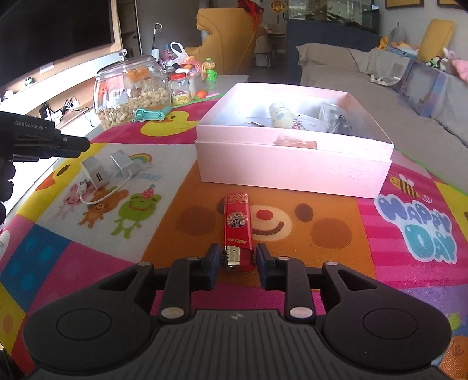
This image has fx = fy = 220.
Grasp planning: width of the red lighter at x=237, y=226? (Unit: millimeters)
~22 mm
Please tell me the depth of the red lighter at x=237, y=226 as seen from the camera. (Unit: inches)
~7.1 in
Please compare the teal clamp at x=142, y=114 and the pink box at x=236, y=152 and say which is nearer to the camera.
The pink box
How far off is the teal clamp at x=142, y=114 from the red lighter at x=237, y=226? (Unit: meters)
~0.355 m
